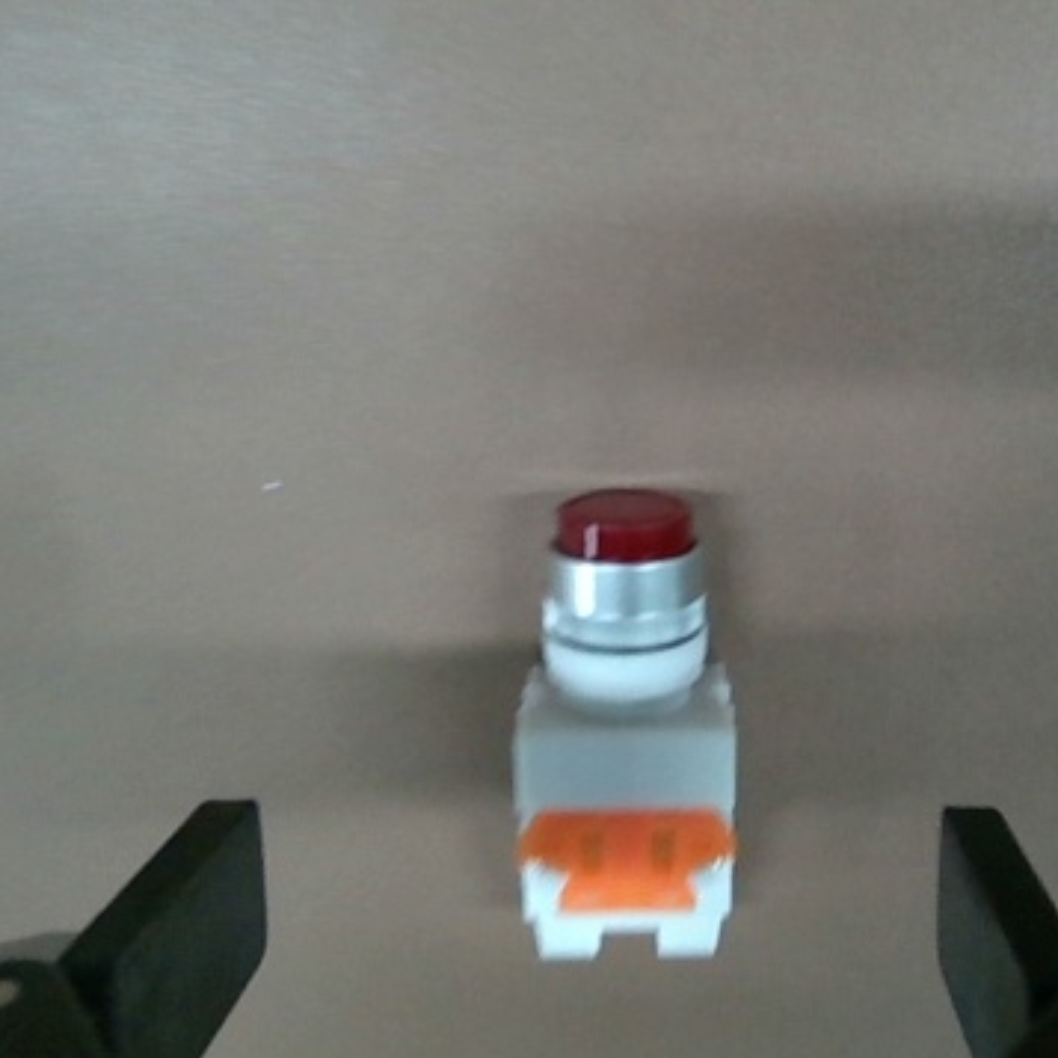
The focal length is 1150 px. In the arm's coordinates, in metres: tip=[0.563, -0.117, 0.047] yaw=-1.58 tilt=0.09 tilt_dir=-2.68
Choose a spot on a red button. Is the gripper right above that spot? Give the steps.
Red button: at (629, 724)
Where the gripper would land: (605, 776)
Error right in the picture ~ 0.004 m
Error up in the picture ~ 0.008 m
Picture right, in the arm's axes = (cos(yaw), sin(yaw)) = (cos(-1.58), sin(-1.58)) = (-0.009, -1.000)
Picture up, in the arm's axes = (-sin(yaw), cos(yaw)) = (1.000, -0.009)
Move = error right * picture right + error up * picture up = 0.004 * (-0.009, -1.000) + 0.008 * (1.000, -0.009) = (0.008, -0.004) m
Target = tip + move = (0.563, -0.117) + (0.008, -0.004) = (0.571, -0.121) m
Distance to move = sqrt(0.008**2 + (-0.004)**2) = 0.009 m
Lined up (within 0.02 m)? 0.009 < 0.02, so yes
